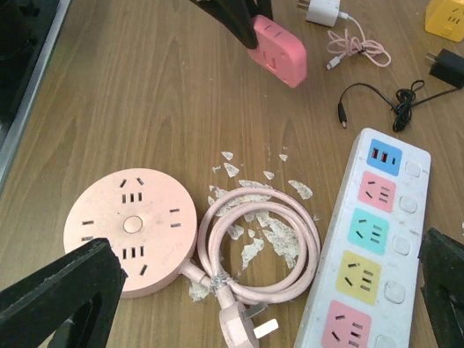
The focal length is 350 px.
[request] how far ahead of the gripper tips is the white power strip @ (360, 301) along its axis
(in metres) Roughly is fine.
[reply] Approx. 0.11 m.
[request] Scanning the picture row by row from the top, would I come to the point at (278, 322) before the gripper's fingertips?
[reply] No.
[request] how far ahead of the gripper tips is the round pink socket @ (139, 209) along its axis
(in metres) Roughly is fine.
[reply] Approx. 0.15 m.
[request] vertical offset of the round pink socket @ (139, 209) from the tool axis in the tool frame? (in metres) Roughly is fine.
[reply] 0.10 m down.
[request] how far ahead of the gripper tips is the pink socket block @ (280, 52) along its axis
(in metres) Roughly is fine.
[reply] Approx. 0.23 m.
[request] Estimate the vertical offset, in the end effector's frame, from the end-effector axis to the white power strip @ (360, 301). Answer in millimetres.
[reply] 162 mm down.
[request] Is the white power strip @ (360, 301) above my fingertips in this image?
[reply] No.
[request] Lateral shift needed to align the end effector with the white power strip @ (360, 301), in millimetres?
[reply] 71 mm to the right.
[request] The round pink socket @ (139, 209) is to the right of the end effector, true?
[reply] No.
